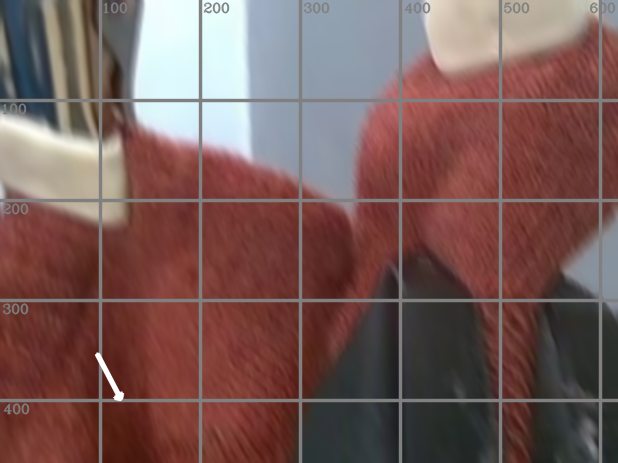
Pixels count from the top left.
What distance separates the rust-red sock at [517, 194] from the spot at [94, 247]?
47 mm

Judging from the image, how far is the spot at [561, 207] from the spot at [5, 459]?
72 mm

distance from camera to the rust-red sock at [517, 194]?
80 mm

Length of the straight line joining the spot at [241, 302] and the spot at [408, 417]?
35 mm

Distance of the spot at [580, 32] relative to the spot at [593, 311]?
27 mm

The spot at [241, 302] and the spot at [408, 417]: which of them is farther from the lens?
the spot at [241, 302]

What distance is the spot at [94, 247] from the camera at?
96 mm

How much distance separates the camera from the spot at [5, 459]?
103 mm

